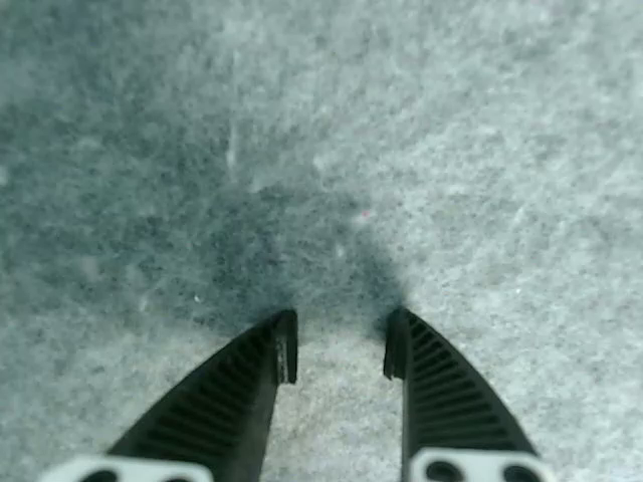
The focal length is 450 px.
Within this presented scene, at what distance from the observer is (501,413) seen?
86 mm

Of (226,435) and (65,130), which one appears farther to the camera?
(65,130)

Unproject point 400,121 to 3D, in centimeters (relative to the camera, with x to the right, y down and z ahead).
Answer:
(1.7, -2.9, 10.8)

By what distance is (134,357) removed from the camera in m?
0.122

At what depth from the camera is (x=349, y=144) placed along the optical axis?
0.109 metres

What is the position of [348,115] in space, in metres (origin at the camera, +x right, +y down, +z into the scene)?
(0.004, -0.030, 0.108)

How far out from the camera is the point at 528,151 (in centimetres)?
10.9

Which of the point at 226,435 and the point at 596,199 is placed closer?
the point at 226,435

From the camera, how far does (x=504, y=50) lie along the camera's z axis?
0.340 ft

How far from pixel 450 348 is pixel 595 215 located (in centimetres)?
5.0

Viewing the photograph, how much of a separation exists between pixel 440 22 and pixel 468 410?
84 mm

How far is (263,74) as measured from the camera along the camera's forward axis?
0.106 metres

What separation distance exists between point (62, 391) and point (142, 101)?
8.1 centimetres

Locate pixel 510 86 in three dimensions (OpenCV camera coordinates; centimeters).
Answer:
(4.2, -3.6, 10.6)

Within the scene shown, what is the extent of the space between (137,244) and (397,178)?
0.222 feet

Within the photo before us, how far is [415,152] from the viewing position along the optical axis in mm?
109

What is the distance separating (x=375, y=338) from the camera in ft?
0.398

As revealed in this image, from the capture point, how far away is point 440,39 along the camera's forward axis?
0.103 metres

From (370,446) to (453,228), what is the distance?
2.62 inches

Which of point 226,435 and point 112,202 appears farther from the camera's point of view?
point 112,202

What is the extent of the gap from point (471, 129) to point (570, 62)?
0.026m
